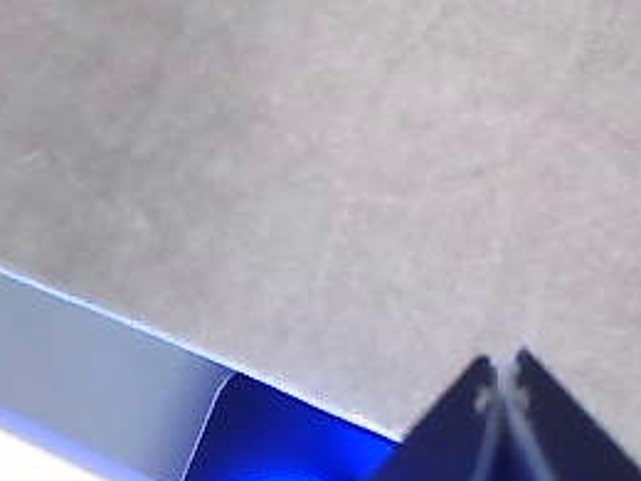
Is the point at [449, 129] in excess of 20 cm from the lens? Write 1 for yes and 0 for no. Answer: 1
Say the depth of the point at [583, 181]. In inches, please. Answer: It's about 13.8 in away.
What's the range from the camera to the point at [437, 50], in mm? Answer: The point at [437, 50] sits about 374 mm away.
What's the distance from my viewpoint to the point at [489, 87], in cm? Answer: About 36.6 cm.
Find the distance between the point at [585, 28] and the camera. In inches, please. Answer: That's 14.0 in.
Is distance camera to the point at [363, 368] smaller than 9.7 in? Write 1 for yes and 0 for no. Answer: 0
